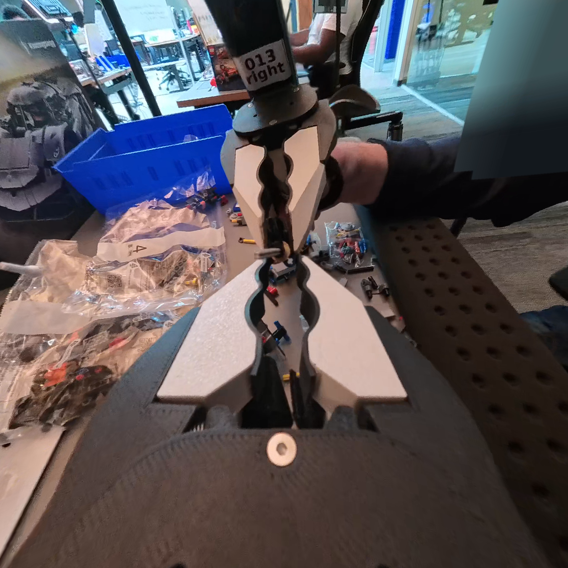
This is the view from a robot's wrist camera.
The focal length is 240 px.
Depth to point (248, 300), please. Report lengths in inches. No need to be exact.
I'd say 4 inches.

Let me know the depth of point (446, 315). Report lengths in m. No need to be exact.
The camera is 0.22 metres from point (446, 315).

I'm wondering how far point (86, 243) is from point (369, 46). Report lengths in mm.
Approximately 5756 millimetres.

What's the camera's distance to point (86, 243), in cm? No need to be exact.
Around 41 centimetres.

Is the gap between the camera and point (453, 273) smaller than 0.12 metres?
No

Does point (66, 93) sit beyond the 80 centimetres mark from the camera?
No

